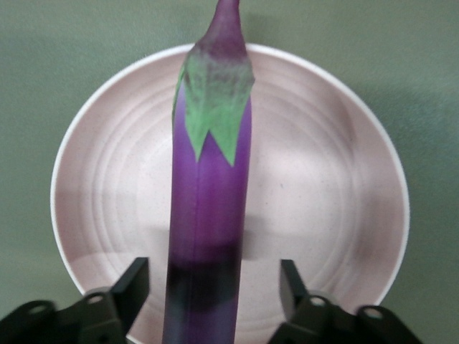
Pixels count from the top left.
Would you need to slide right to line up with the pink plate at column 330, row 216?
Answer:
yes
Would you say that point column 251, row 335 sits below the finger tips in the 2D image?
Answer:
yes
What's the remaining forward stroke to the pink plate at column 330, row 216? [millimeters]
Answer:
7 millimeters
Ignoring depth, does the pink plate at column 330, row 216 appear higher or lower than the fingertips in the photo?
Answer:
higher
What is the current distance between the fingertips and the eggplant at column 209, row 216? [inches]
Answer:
2.5 inches
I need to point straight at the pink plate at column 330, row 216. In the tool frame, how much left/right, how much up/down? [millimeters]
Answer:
right 70 millimeters; up 37 millimeters
